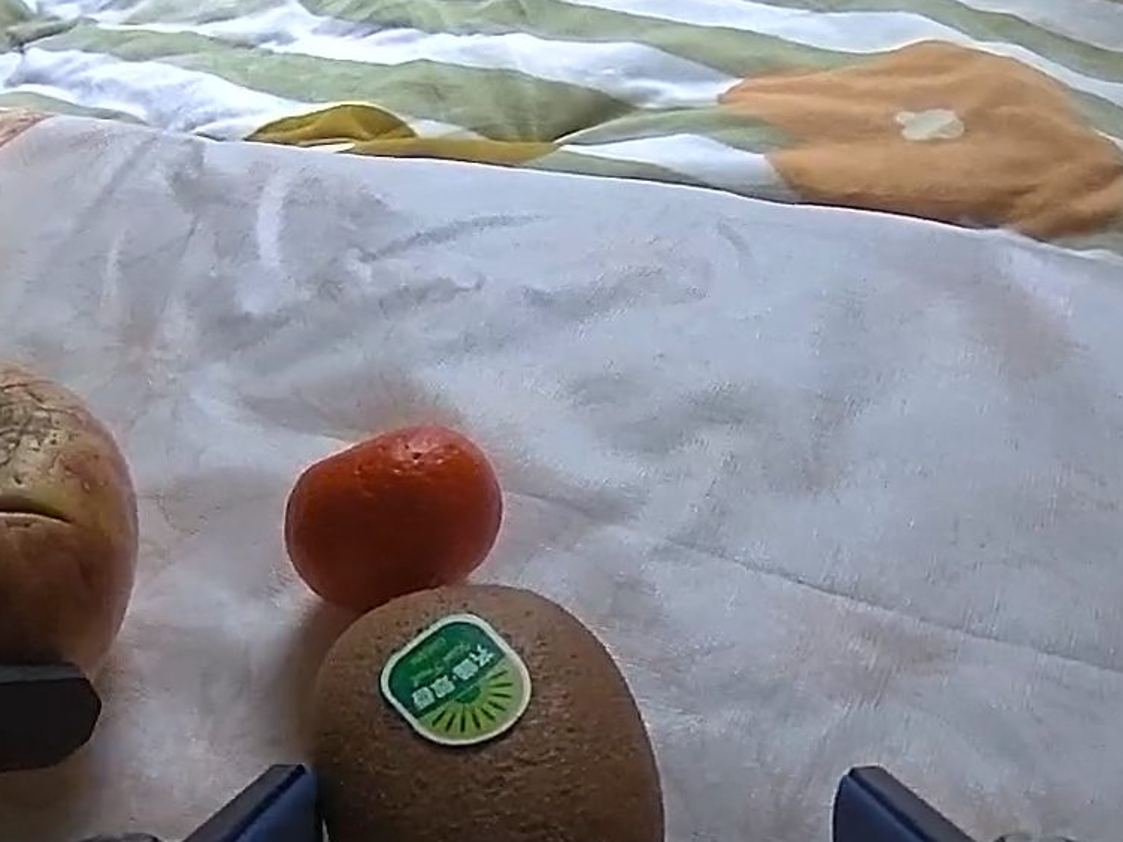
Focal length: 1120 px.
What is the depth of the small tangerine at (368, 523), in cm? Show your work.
Physical size ≈ 4.1 cm
Edge pixels: (286, 551), (499, 480)
Apparent size = sqrt((499 - 286)^2 + (551 - 480)^2) = 225 px
Depth = focal length * physical size / apparent size = 1120 * 4.1 / 225 = 20.4 cm
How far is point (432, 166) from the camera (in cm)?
32.7
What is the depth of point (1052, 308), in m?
0.261
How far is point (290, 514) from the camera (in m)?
0.199
